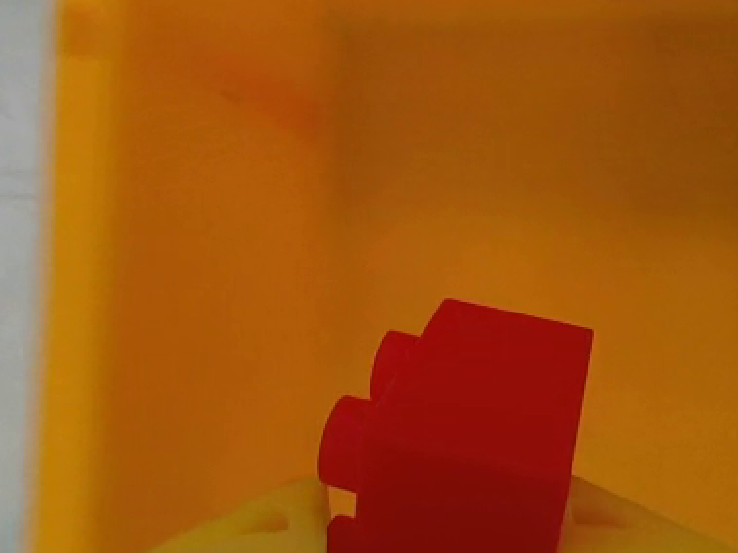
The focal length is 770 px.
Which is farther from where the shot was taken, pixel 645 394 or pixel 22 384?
pixel 22 384

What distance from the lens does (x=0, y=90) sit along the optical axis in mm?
194

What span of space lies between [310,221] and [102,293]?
0.07 metres

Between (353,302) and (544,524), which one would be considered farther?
(353,302)

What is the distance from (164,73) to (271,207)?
0.04 meters

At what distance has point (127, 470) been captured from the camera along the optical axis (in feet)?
0.34

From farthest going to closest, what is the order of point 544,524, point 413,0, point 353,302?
point 353,302 → point 413,0 → point 544,524

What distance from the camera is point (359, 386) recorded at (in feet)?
0.54

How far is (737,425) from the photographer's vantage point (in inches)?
5.65

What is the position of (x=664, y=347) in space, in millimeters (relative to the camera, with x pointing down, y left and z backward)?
(14, -58, -148)

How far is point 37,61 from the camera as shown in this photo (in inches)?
7.53

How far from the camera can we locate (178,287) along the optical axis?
113mm

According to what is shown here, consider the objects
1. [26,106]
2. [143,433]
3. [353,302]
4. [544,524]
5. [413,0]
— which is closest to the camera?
[544,524]

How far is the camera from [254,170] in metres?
0.13

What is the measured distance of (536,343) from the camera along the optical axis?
0.08 meters

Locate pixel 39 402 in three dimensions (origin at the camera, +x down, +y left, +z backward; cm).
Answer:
(1.6, 4.1, -10.0)

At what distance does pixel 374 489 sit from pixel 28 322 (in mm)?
149

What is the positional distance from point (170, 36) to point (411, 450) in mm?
70

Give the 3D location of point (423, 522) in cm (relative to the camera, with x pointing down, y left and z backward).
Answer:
(2.2, -0.5, -6.8)

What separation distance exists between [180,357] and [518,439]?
0.206 feet

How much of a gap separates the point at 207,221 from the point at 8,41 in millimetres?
110

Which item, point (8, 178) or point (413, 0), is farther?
point (8, 178)

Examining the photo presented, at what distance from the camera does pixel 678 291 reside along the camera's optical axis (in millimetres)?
147
